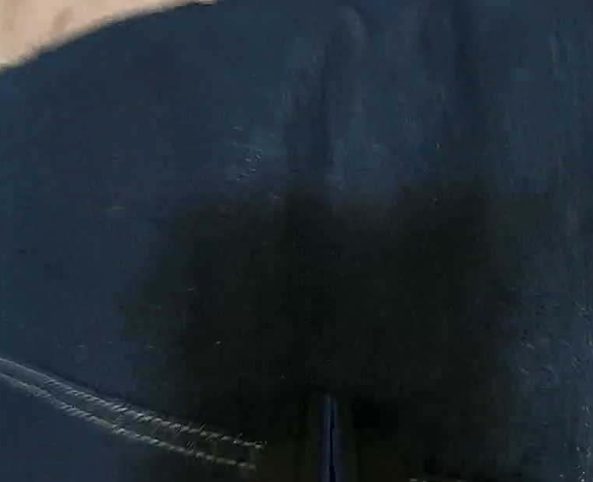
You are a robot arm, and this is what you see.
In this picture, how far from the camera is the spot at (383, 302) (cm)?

It's roughly 12.5 centimeters from the lens.

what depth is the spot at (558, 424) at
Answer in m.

Somewhere near 0.101 meters.

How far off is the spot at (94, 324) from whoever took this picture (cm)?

Looks like 15.4 centimeters.

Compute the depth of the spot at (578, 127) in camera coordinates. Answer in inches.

Around 4.6 inches.

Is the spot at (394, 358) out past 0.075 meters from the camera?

yes

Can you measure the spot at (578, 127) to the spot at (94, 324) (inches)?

I'd say 6.6 inches.

